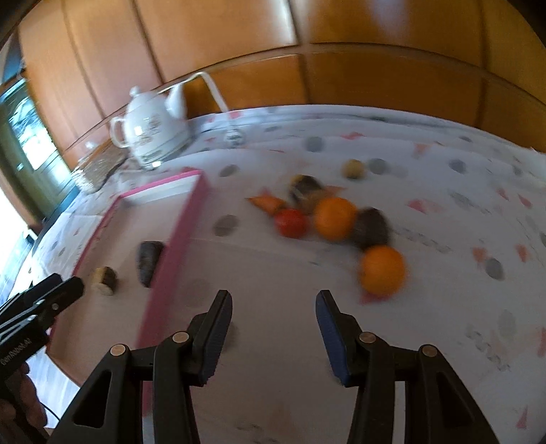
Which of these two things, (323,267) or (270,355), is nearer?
(270,355)

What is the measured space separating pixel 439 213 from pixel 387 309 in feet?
0.455

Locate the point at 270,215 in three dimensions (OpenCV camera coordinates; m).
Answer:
(-0.003, -0.007, 0.238)

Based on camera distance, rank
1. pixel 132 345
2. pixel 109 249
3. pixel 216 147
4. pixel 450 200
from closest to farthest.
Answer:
pixel 132 345 < pixel 450 200 < pixel 109 249 < pixel 216 147

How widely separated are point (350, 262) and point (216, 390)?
152 mm

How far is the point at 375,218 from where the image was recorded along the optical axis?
6.79 inches

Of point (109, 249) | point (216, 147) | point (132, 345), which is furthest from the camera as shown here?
point (216, 147)

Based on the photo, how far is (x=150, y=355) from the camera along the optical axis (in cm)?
6.2

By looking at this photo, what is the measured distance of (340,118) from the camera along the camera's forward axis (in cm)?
38.6

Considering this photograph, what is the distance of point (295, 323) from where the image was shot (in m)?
0.153

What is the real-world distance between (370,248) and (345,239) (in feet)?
0.091

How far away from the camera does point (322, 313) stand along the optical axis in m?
0.099

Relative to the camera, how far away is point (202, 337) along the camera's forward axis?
72 mm

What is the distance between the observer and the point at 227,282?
0.622 ft

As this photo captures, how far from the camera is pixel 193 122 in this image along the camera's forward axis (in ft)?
1.625

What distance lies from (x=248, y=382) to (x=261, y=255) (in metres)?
0.113

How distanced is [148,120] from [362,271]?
18.07 inches

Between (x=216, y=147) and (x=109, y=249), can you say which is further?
(x=216, y=147)

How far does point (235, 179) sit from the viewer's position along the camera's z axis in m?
0.302

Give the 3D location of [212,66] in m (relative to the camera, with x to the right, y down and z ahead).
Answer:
(-0.137, -0.361, 0.402)

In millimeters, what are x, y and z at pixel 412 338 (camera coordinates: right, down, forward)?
(105, 85, 123)

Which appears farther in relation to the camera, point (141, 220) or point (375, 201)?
point (141, 220)

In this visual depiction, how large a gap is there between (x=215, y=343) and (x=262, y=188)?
219 millimetres
